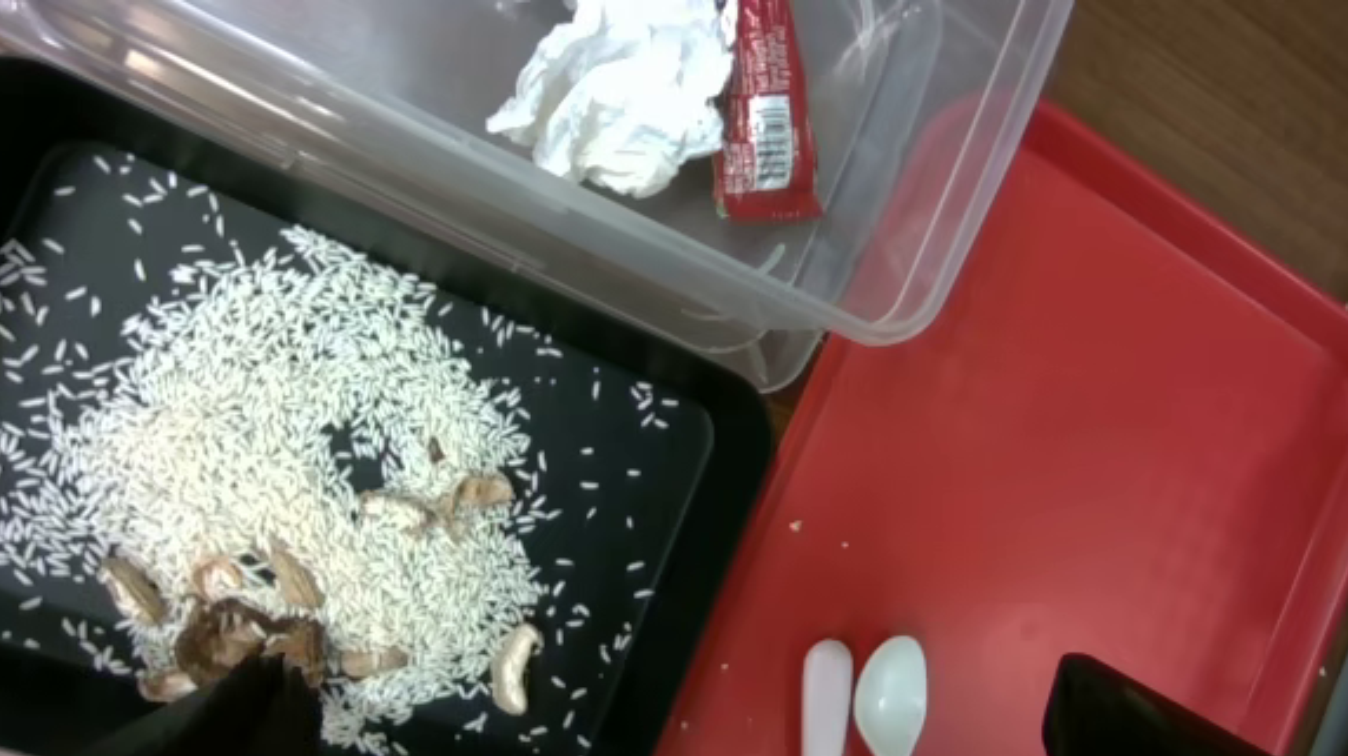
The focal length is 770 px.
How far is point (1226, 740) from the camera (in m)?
0.069
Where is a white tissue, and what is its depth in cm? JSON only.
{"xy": [611, 109], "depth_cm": 26.0}
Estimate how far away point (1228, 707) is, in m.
0.374
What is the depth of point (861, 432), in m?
0.320
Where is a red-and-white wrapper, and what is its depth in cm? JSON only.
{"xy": [767, 156], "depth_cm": 28.0}
